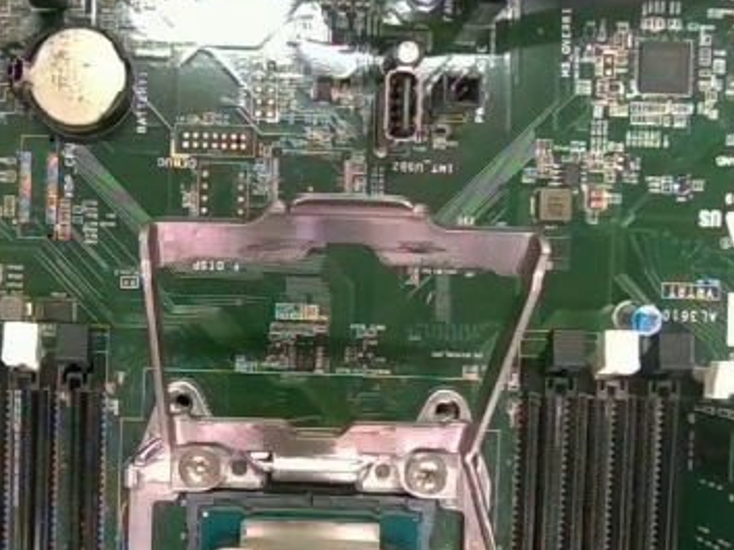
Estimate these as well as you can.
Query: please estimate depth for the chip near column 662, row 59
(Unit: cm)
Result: 17.3 cm
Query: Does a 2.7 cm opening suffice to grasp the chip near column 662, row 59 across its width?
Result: yep
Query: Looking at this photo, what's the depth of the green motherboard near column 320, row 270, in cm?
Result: 17.4 cm
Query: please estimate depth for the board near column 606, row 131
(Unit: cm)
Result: 17.5 cm
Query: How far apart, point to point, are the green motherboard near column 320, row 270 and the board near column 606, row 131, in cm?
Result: 6.8 cm
